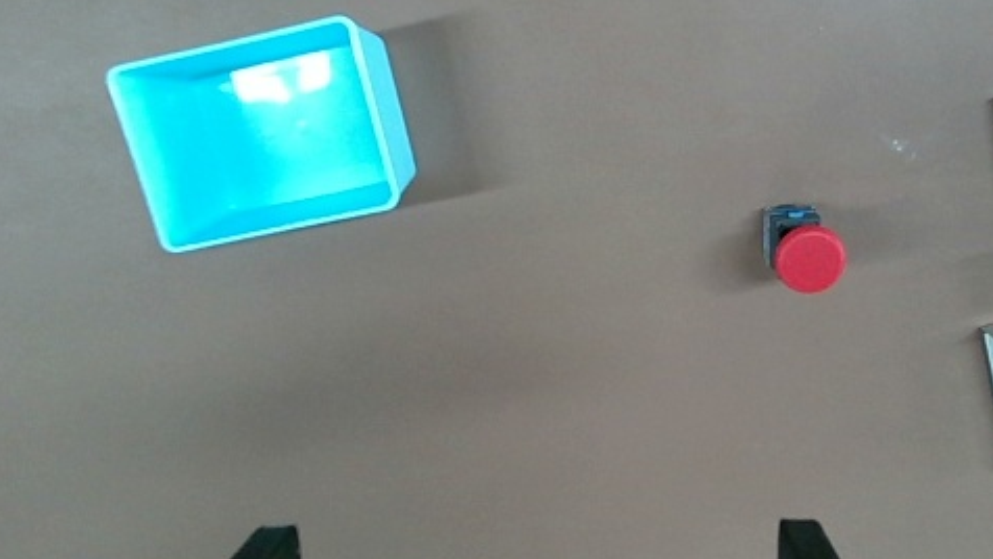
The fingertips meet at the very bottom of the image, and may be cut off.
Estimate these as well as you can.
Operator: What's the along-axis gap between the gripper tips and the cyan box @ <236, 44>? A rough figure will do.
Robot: about 29 cm
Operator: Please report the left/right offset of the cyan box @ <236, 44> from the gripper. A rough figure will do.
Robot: left by 19 cm
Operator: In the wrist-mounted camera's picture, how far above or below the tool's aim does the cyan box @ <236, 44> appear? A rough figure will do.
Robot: up by 14 cm
